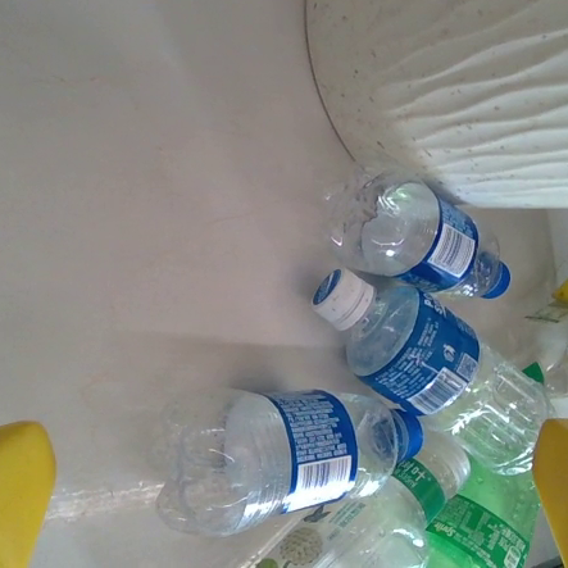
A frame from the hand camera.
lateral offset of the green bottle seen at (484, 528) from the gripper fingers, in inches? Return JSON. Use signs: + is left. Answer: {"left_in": -4.8}
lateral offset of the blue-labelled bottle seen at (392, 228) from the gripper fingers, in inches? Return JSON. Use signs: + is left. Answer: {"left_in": -2.1}
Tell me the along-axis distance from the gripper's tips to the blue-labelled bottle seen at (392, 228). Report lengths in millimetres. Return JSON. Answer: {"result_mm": 171}
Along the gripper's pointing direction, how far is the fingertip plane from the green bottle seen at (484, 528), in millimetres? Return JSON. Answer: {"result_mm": 140}
